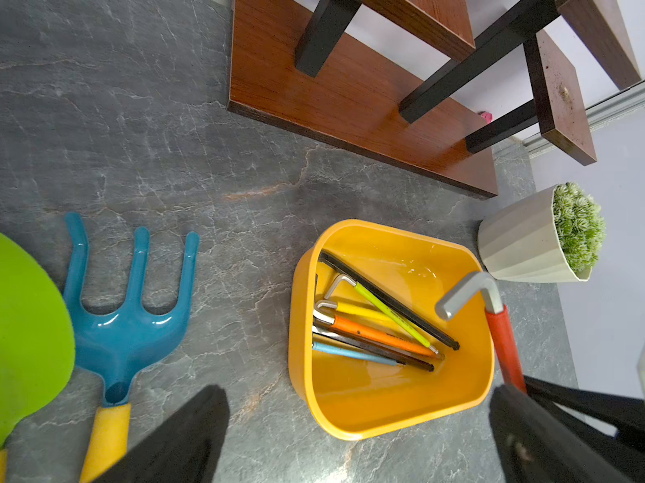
The off-center distance of the blue hand rake located at [125, 339] from the gripper centerline is 6 inches to the left.
The gripper's remaining advance to be level with the blue hand rake located at [125, 339] is 3 inches.
